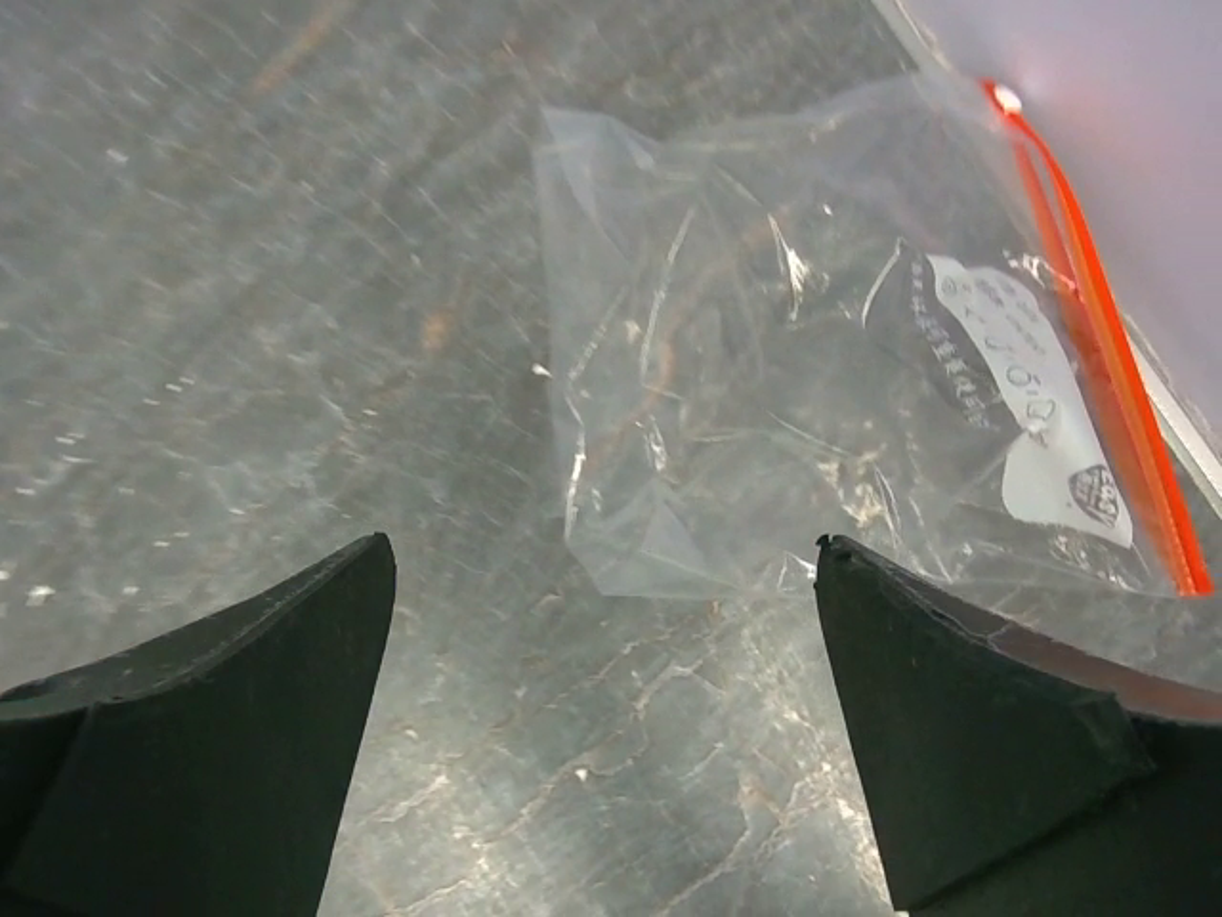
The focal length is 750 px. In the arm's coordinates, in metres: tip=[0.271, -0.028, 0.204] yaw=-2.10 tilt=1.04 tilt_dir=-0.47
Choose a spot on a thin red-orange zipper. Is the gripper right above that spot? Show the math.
Thin red-orange zipper: at (1093, 316)
Where the gripper would land: (643, 559)
Gap right in the picture ≈ 0.210 m
Gap up in the picture ≈ 0.111 m
Picture right, in the arm's axes = (cos(yaw), sin(yaw)) = (cos(-2.10), sin(-2.10)) = (-0.505, -0.863)
Picture up, in the arm's axes = (-sin(yaw), cos(yaw)) = (0.863, -0.505)
Move = gap right * picture right + gap up * picture up = 0.210 * (-0.505, -0.863) + 0.111 * (0.863, -0.505) = (-0.010, -0.237) m
New position = tip + move = (0.271, -0.028) + (-0.010, -0.237) = (0.261, -0.265) m
Distance to move = sqrt((-0.010)^2 + (-0.237)^2) = 0.237 m
Lined up (within 0.02 m)? 0.237 >= 0.02, so no
